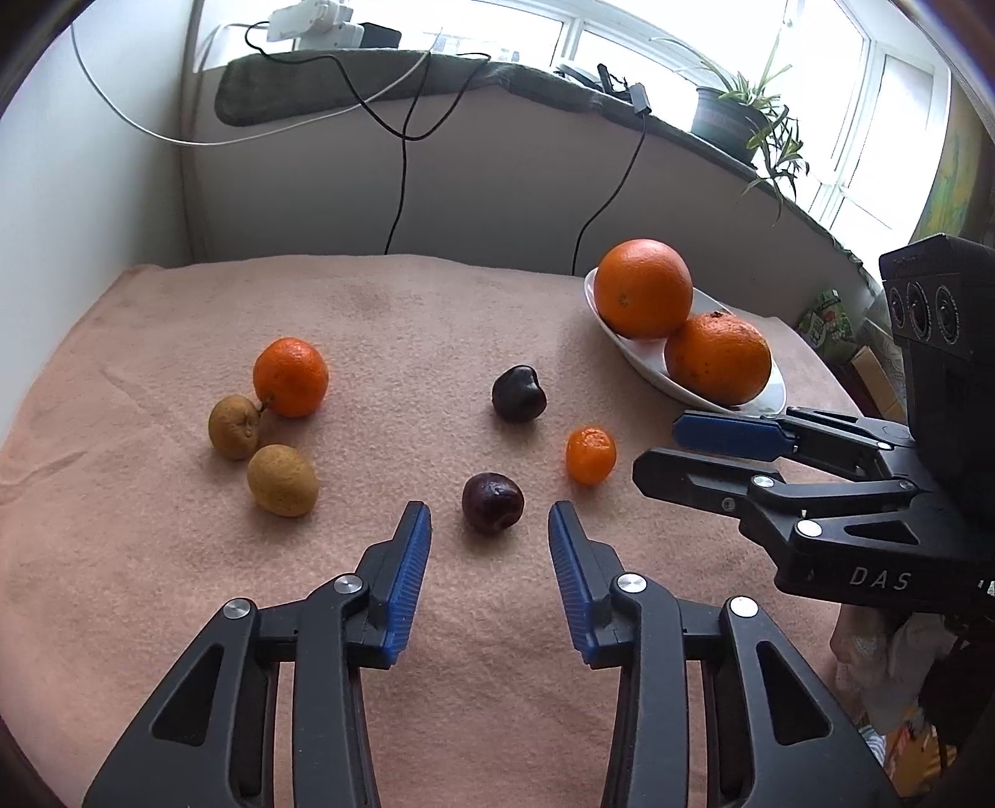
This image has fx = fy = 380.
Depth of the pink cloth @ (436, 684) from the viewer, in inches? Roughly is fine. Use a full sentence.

The depth of the pink cloth @ (436, 684) is 4 in.

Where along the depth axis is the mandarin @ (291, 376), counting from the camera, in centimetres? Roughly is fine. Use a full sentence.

In this image, the depth of the mandarin @ (291, 376) is roughly 15 cm.

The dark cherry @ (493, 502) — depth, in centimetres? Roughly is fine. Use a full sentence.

The camera sees the dark cherry @ (493, 502) at a depth of 14 cm.

